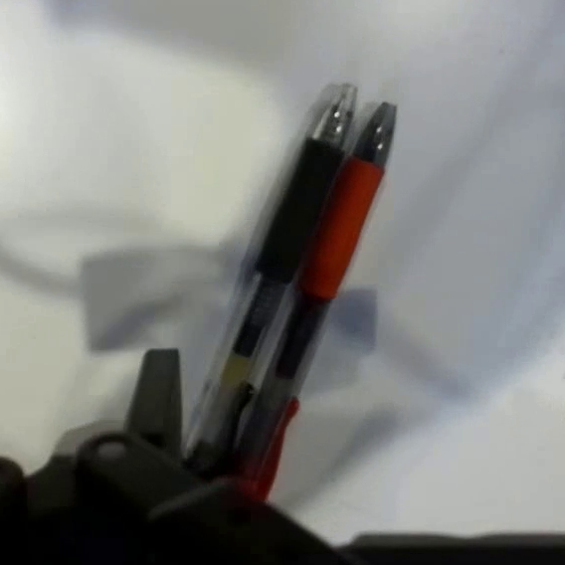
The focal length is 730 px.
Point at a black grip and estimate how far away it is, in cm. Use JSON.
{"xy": [302, 200], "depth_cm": 19.4}
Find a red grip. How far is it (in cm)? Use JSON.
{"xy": [360, 175], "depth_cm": 19.5}
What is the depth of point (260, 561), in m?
0.08
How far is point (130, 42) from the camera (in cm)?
18.5
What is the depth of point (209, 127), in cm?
19.5
